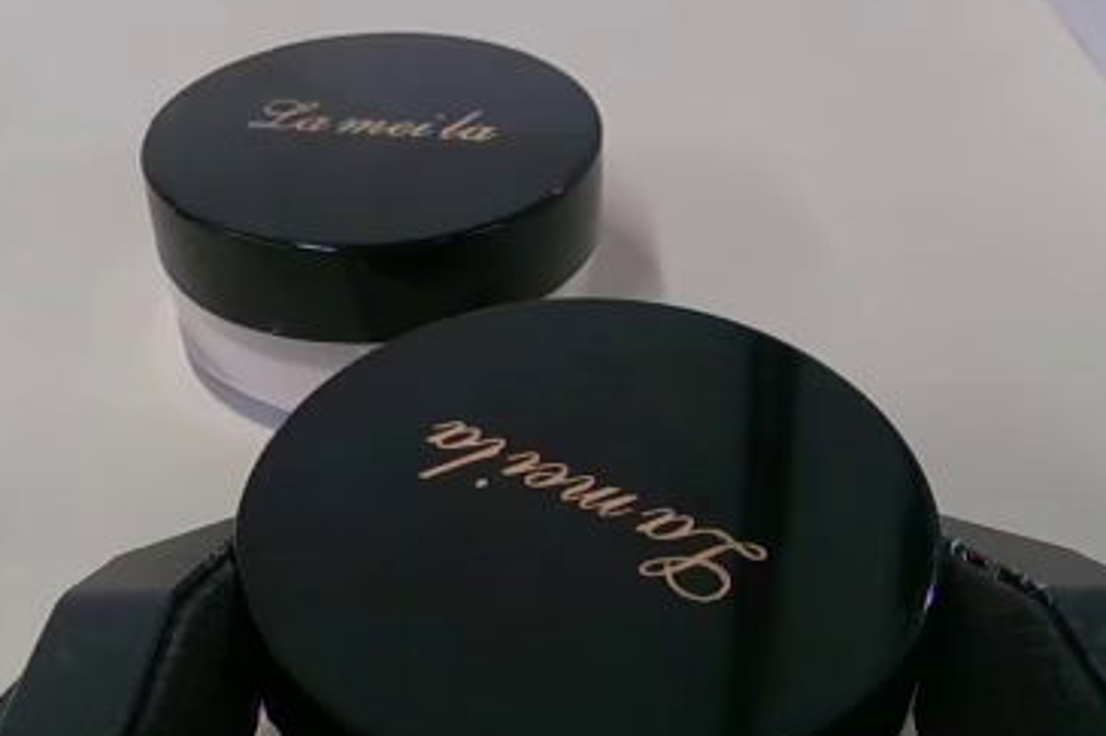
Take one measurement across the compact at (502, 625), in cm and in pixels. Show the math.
Real size ≈ 4.6 cm
Edges: (240, 573), (906, 706)
Apparent size = sqrt((906 - 240)^2 + (706 - 573)^2) = 679 px
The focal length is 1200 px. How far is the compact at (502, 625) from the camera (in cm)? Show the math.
Distance = focal length * real size / apparent size = 1200 * 4.6 / 679 = 8.1 cm
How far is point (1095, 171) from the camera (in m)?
0.180
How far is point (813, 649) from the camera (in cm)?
7.6
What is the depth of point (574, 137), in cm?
13.7
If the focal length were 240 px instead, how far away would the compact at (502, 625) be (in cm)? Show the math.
Distance = focal length * real size / apparent size = 240 * 4.6 / 679 = 1.6 cm
